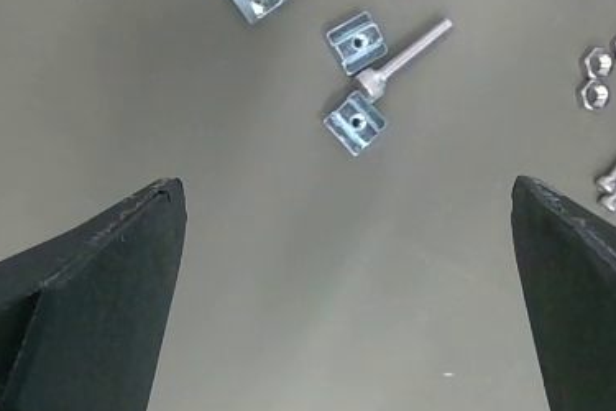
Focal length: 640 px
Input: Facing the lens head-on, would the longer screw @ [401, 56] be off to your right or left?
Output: left
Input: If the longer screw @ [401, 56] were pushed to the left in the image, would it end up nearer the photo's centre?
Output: yes
